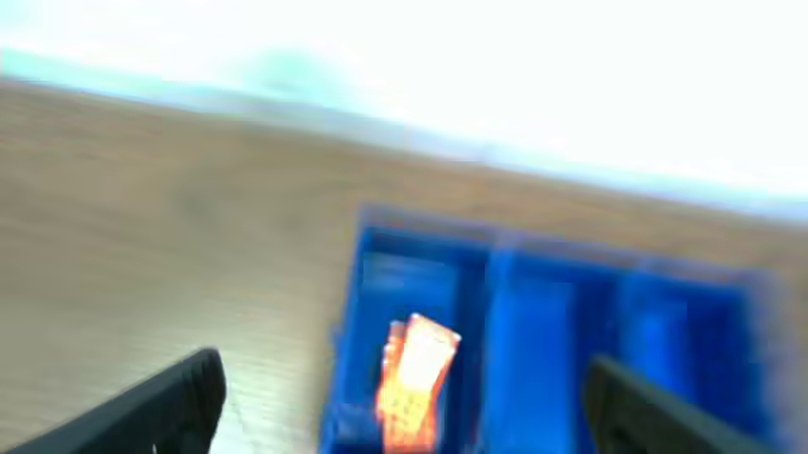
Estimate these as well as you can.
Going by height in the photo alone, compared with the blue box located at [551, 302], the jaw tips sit lower.
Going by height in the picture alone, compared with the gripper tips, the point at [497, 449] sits lower.
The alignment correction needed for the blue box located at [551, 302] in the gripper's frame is 11.9 centimeters right and 13.8 centimeters down.
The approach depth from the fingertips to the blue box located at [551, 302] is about 22.1 centimeters.
